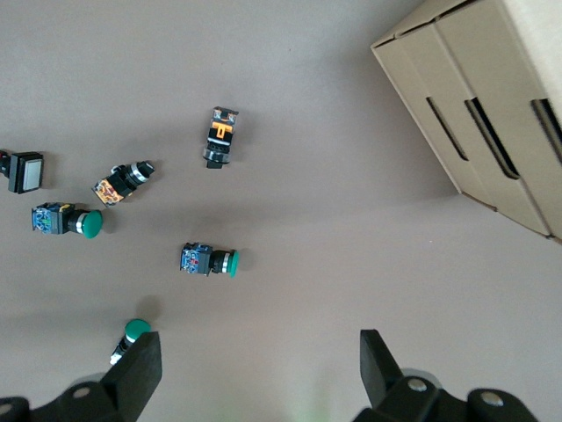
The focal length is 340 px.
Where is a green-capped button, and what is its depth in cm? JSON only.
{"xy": [92, 221], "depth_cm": 45.6}
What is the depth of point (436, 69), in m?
0.31
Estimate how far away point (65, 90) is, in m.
0.42
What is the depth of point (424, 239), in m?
0.51
